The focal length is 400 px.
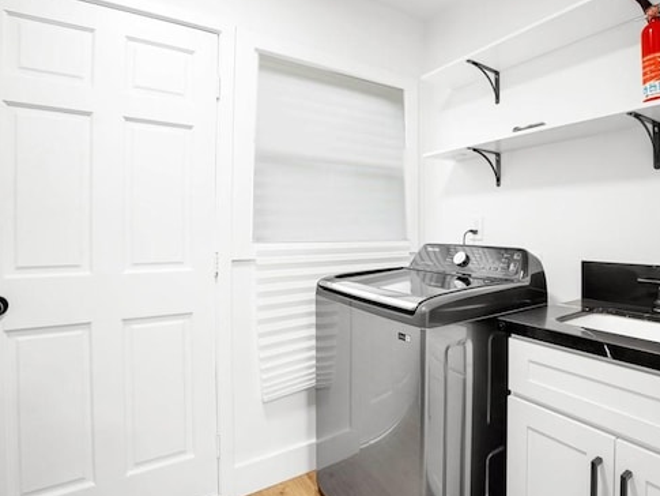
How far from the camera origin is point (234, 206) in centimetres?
187

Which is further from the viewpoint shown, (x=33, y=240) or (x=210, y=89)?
(x=210, y=89)

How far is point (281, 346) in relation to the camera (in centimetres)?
197

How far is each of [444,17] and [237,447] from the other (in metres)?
2.60

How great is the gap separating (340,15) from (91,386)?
6.96ft

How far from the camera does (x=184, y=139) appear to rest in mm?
1780

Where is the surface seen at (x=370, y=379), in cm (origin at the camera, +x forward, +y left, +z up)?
(149, -16, -49)

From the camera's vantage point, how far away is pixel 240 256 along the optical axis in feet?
6.18

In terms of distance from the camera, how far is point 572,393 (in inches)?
43.7

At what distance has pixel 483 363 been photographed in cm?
133

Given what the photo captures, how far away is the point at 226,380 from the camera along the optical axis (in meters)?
1.87

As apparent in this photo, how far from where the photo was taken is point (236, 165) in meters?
1.87

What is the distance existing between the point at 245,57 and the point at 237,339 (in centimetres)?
131

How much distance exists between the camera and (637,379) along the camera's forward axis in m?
0.96

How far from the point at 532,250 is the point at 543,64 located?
34.1 inches

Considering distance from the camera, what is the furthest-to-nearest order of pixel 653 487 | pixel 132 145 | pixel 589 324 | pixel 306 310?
pixel 306 310 > pixel 132 145 > pixel 589 324 > pixel 653 487

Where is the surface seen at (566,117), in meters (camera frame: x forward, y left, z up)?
(1.70, -1.06, 0.58)

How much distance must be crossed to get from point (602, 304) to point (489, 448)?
721mm

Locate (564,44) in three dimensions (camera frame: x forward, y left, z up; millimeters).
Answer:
(1693, -1038, 901)

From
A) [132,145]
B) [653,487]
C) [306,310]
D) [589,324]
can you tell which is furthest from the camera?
[306,310]

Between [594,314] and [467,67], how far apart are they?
1.32 metres

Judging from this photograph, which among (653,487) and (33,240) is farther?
(33,240)

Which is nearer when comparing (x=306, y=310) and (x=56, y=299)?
(x=56, y=299)
